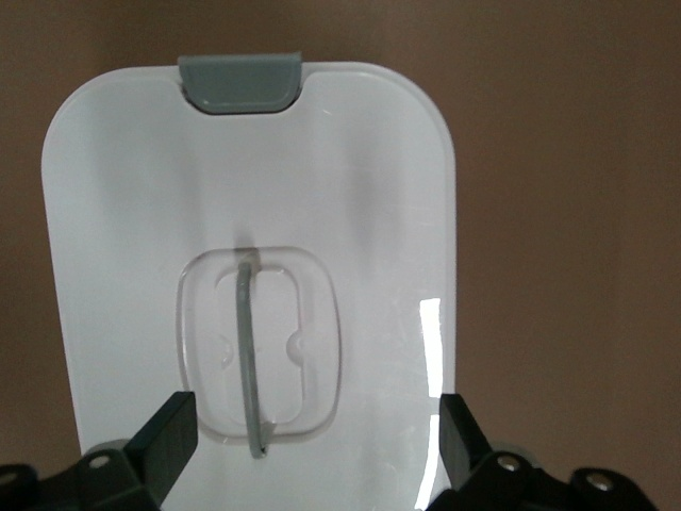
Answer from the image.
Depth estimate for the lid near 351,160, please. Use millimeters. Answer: 230 mm.
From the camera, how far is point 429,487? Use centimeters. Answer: 26.4 cm.
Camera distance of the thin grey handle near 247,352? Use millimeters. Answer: 246 mm.
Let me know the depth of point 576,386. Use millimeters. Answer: 418 mm.
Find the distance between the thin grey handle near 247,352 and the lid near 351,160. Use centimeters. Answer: 12.8 cm.
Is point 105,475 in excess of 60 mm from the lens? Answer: Yes.
